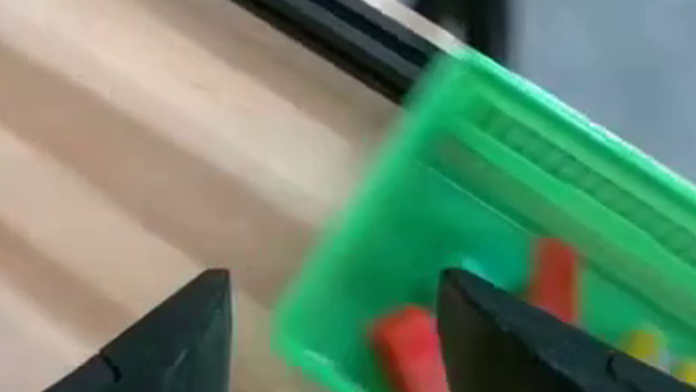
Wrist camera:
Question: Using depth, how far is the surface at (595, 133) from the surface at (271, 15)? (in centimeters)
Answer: 12.6 cm

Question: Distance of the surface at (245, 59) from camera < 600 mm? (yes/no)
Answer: Yes

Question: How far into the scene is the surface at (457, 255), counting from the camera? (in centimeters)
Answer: 23.9 cm

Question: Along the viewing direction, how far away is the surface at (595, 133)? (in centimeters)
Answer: 20.1 cm

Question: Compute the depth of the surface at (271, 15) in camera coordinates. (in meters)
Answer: 0.251 m

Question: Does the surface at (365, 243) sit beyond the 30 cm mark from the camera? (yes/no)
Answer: No

